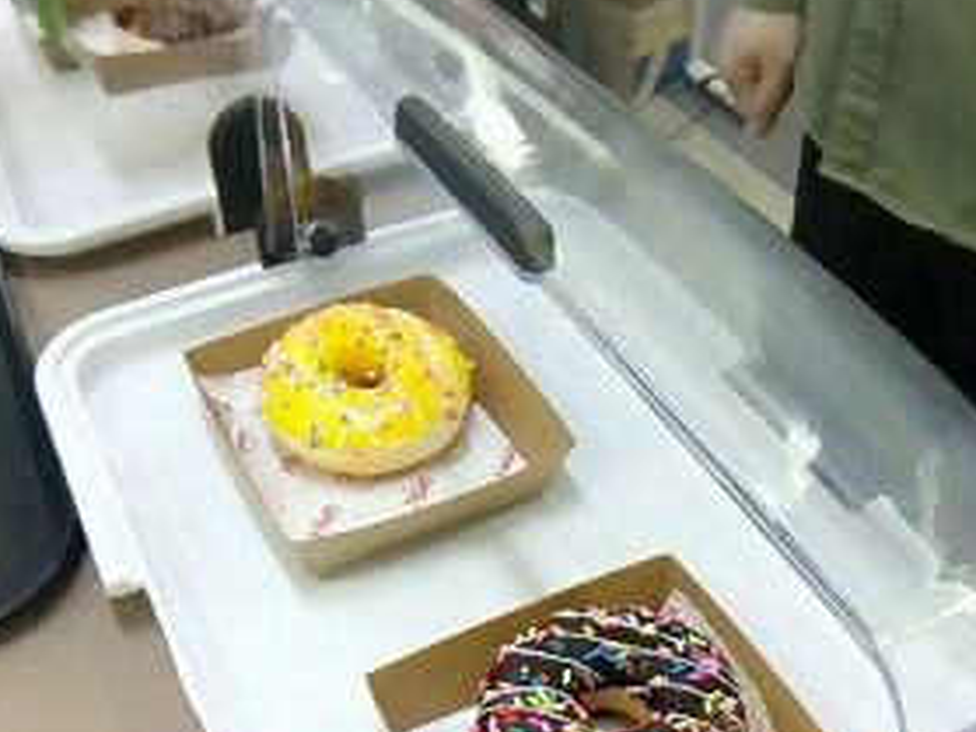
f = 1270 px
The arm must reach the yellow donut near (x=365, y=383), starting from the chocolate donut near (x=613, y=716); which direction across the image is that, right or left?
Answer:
left
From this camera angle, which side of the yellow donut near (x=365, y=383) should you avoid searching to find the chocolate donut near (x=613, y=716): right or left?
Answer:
left
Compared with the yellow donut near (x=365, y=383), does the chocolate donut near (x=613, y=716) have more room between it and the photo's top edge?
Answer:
yes
